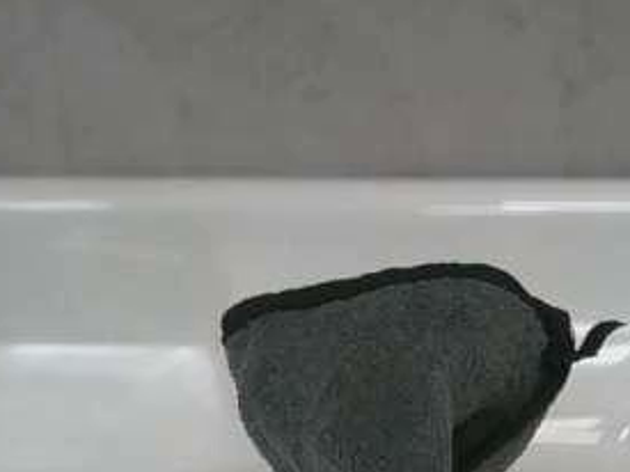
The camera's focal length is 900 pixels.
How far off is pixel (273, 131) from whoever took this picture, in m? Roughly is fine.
0.36
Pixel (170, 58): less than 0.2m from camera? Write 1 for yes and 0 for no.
0
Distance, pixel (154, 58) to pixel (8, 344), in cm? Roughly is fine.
13
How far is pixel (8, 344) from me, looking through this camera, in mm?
373
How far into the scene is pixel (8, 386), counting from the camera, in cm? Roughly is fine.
37
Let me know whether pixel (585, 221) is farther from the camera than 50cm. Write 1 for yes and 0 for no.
0
